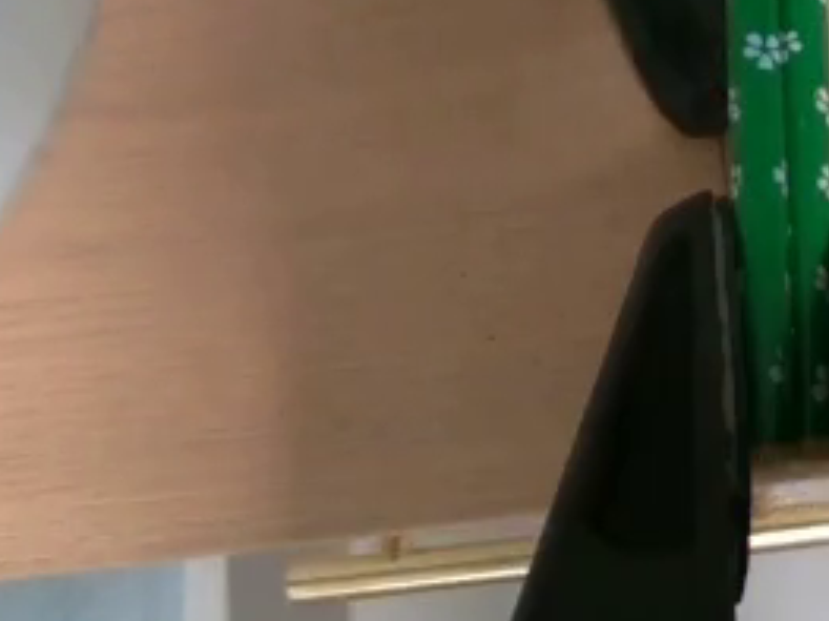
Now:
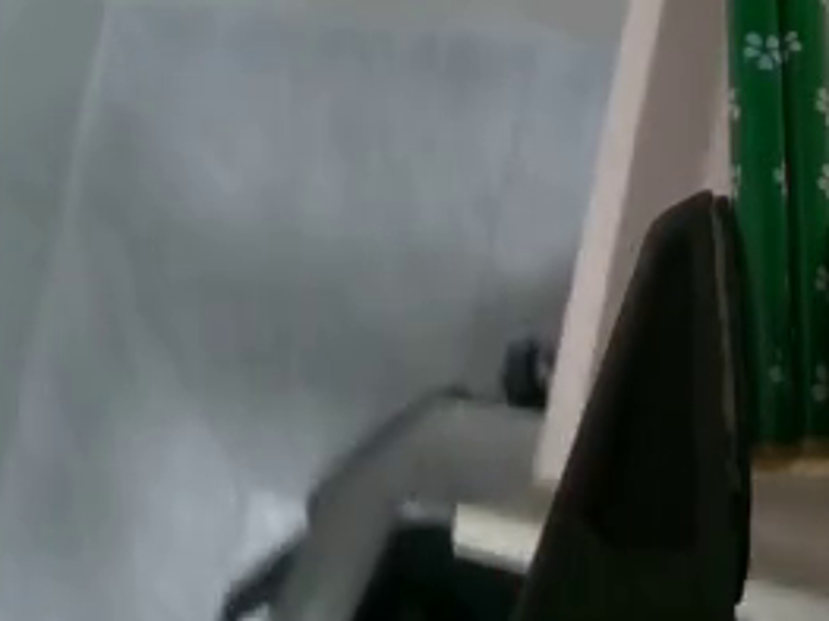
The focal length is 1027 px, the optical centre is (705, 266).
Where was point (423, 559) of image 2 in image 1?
out of view
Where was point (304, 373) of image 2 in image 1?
out of view
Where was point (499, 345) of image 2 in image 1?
out of view
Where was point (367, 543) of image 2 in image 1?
out of view
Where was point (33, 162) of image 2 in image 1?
out of view
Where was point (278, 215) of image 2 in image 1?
out of view
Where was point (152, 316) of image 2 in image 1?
out of view
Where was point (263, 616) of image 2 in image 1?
out of view
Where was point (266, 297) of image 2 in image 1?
out of view
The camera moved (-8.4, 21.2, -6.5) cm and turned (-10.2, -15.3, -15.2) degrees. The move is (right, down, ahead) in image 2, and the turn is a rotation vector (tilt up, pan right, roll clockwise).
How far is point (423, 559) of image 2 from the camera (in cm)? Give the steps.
In image 1: out of view, so can't triangulate
Depth by eye ≈ 87.6 cm
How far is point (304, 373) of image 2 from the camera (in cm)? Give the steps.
In image 1: out of view, so can't triangulate
Depth by eye ≈ 117.1 cm
